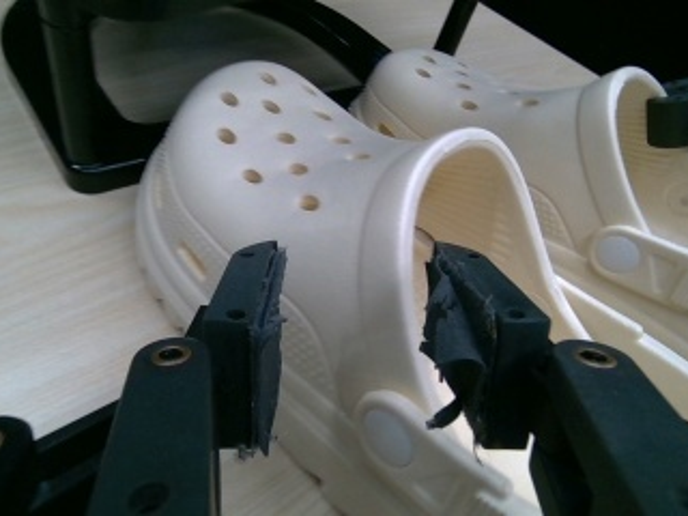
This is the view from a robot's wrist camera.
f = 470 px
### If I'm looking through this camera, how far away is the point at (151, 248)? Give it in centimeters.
17.8 cm

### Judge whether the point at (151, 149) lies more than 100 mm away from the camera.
Yes

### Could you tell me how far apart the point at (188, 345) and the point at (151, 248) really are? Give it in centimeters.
12.0 cm

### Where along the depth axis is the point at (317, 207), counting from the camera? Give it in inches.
5.5 in

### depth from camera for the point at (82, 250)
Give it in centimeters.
19.5 cm

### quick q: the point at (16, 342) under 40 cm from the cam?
Yes

